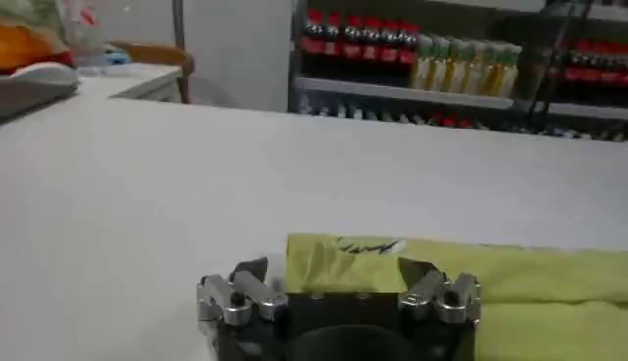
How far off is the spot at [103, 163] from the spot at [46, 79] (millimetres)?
415 millimetres
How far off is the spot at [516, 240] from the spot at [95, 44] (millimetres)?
877 millimetres
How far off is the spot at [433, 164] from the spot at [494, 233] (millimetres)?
160 millimetres
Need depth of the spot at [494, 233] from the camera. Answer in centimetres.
31.3 centimetres
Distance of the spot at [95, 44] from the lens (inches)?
28.2 inches
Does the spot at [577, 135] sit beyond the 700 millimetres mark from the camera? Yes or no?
yes
